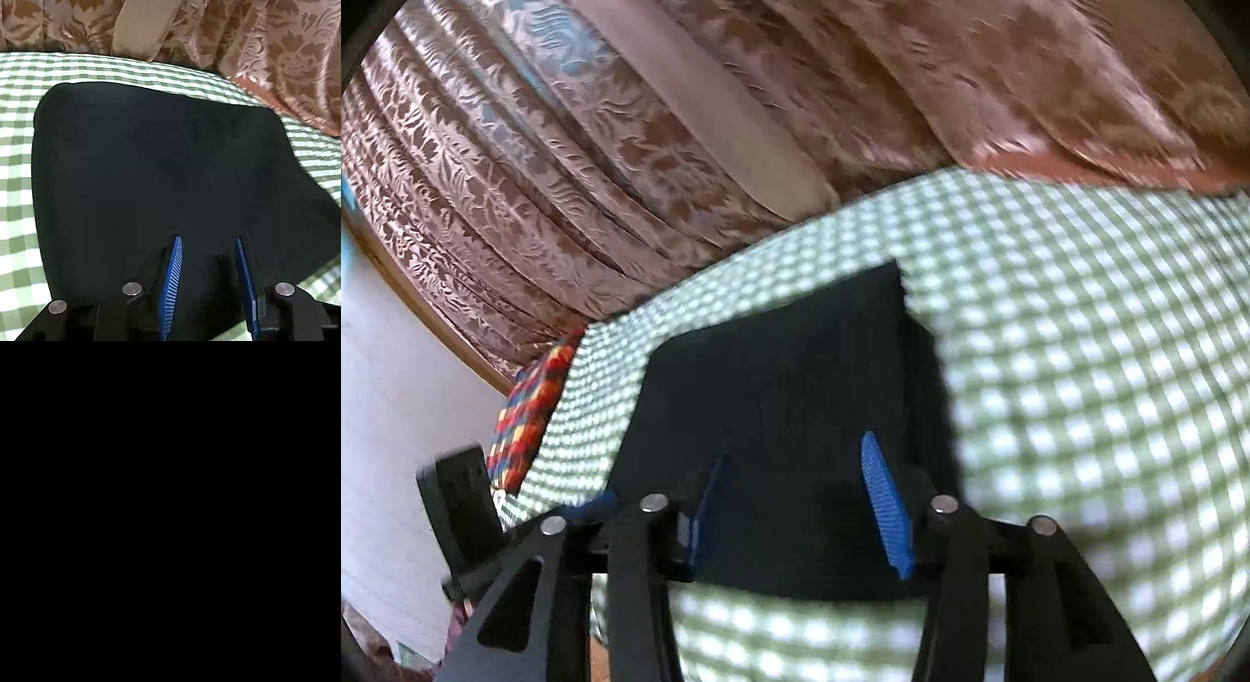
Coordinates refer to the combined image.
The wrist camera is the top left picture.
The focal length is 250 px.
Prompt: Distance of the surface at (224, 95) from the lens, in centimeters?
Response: Roughly 48.7 centimeters.

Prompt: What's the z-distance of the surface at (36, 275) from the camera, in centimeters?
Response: The surface at (36, 275) sits about 14.6 centimeters away.

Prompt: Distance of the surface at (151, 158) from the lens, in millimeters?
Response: Depth: 188 millimeters.

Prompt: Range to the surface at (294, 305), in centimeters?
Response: That's 5.9 centimeters.

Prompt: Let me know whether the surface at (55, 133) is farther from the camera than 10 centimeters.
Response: yes

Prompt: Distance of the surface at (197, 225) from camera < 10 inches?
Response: yes

